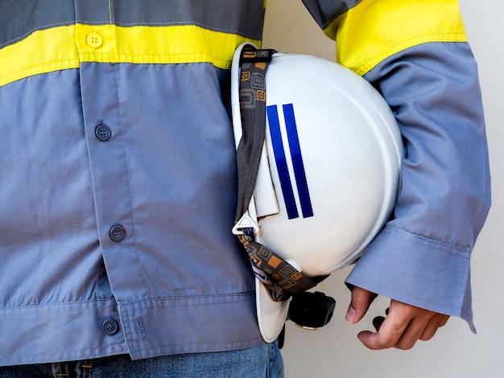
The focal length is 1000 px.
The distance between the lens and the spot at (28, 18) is 36.2 inches.
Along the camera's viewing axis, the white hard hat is 36.2 inches out.
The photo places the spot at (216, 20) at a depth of 37.4 inches.
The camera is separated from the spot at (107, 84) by 34.7 inches.
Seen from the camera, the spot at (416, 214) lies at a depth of 36.1 inches.
